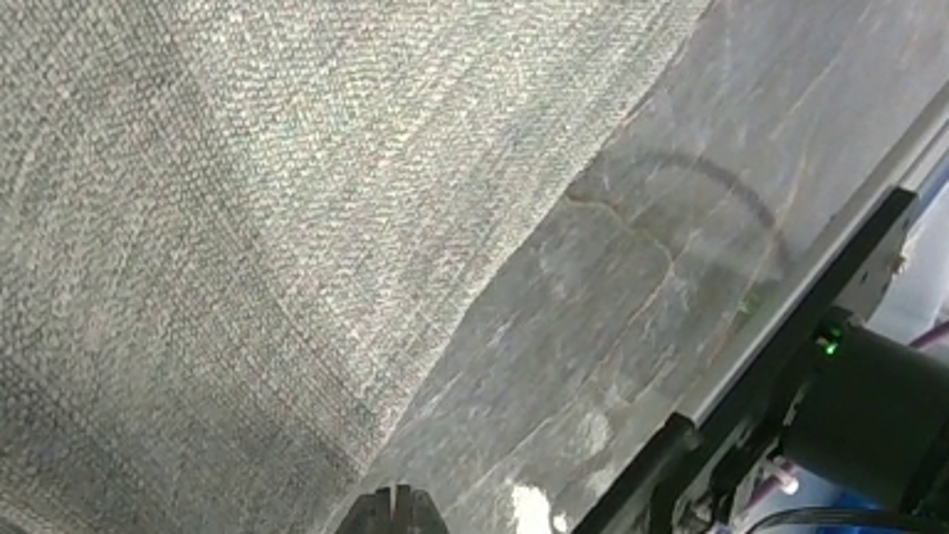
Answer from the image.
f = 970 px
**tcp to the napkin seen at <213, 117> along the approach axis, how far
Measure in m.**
0.018

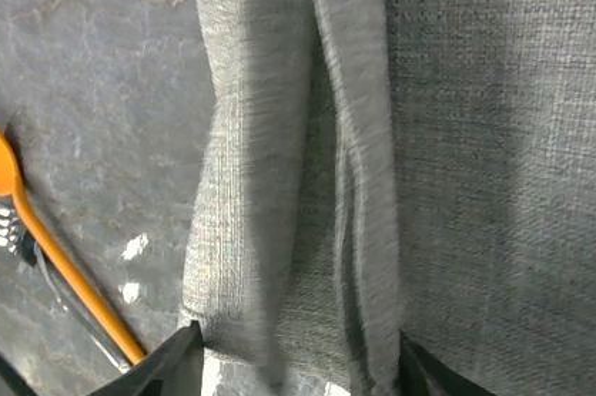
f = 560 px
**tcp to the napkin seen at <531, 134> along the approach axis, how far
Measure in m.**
0.016

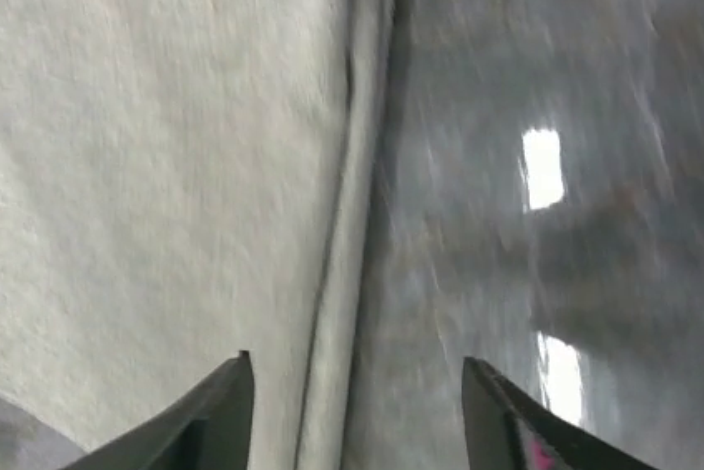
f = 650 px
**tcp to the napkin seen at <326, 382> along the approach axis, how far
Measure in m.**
0.028

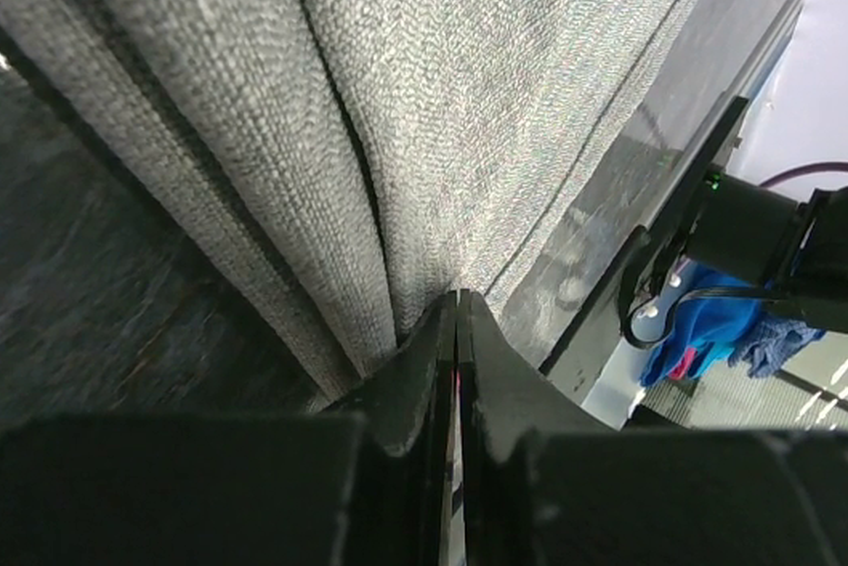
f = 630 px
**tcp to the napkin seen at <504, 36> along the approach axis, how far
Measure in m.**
0.019

